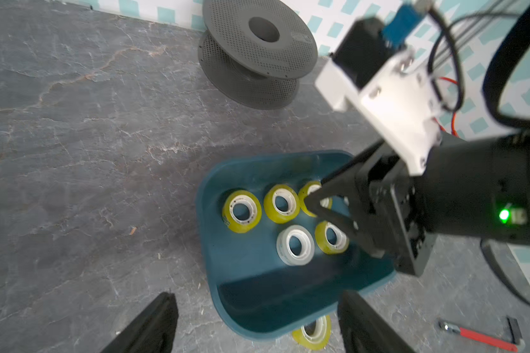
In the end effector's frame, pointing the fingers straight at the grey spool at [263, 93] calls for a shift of 17 mm to the right and 52 mm up.
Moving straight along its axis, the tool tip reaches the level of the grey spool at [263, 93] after 348 mm.
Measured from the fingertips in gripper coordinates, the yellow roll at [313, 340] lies 68 mm to the right, 169 mm down and 79 mm forward.
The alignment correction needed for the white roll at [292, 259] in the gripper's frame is 48 mm to the right and 109 mm down.
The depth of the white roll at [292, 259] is 264 mm.
